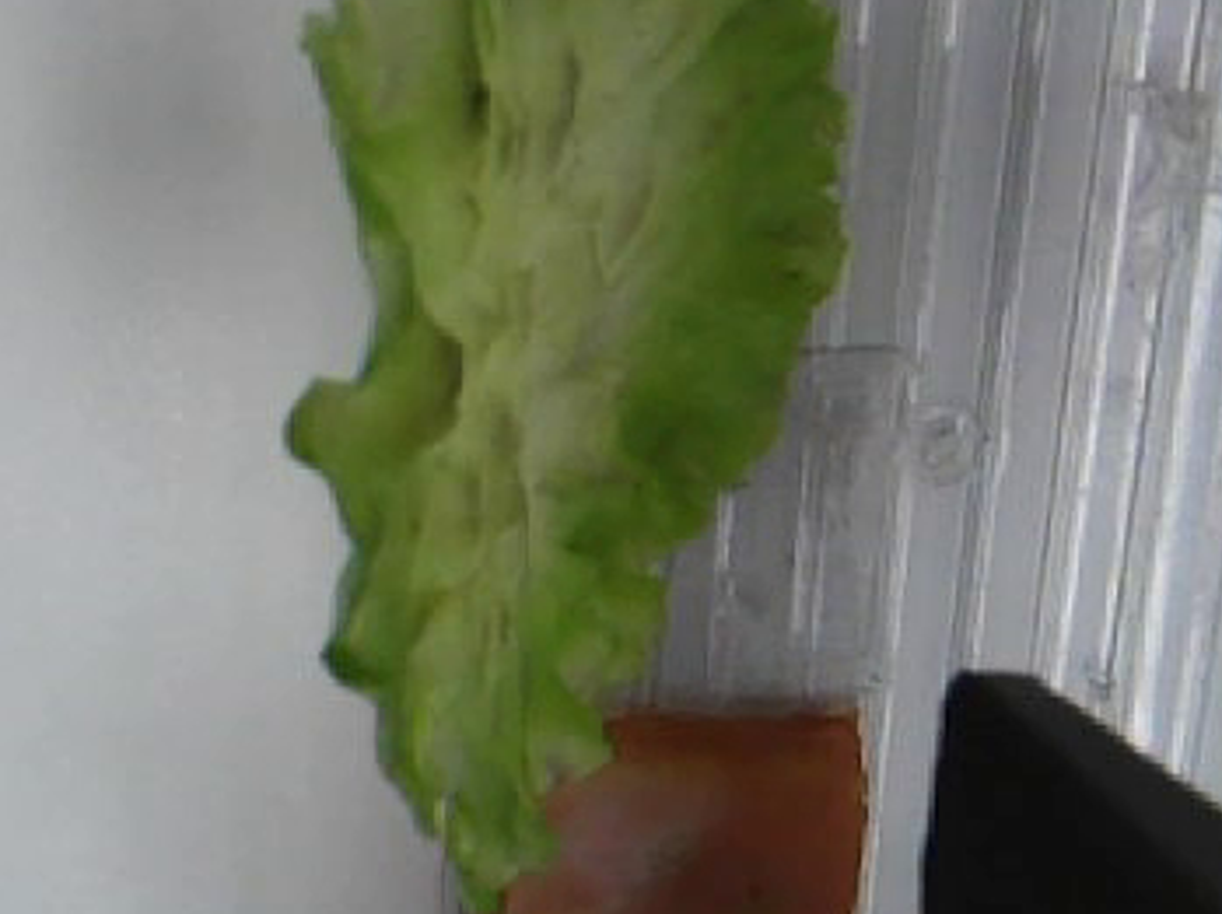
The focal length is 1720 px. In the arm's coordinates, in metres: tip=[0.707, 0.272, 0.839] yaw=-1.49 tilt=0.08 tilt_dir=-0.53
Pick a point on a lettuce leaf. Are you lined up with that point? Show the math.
Lettuce leaf: pixel (586, 110)
Where the gripper would land: (413, 681)
Error right in the picture: about 0.020 m
Error up in the picture: about 0.038 m
Picture right, in the arm's axes = (cos(yaw), sin(yaw)) = (cos(-1.49), sin(-1.49)) = (0.081, -0.997)
Picture up, in the arm's axes = (-sin(yaw), cos(yaw)) = (0.997, 0.081)
Move = error right * picture right + error up * picture up = 0.020 * (0.081, -0.997) + 0.038 * (0.997, 0.081) = (0.040, -0.017) m
Goal = tip + move = (0.707, 0.272) + (0.040, -0.017) = (0.747, 0.255) m
Length of the move = sqrt(0.040^2 + (-0.017)^2) = 0.043 m
Lined up (within 0.02 m)? 0.043 >= 0.02, so no
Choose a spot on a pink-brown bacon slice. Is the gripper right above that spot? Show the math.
Pink-brown bacon slice: pixel (702, 880)
Where the gripper would land: (413, 681)
Error right in the picture: about 0.044 m
Error up in the picture: about -0.071 m
Picture right, in the arm's axes = (cos(yaw), sin(yaw)) = (cos(-1.49), sin(-1.49)) = (0.081, -0.997)
Picture up, in the arm's axes = (-sin(yaw), cos(yaw)) = (0.997, 0.081)
Move = error right * picture right + error up * picture up = 0.044 * (0.081, -0.997) + (-0.071) * (0.997, 0.081) = (-0.067, -0.050) m
Goal = tip + move = (0.707, 0.272) + (-0.067, -0.050) = (0.640, 0.222) m
Length of the move = sqrt((-0.067)^2 + (-0.050)^2) = 0.084 m
Lined up (within 0.02 m)? 0.084 >= 0.02, so no
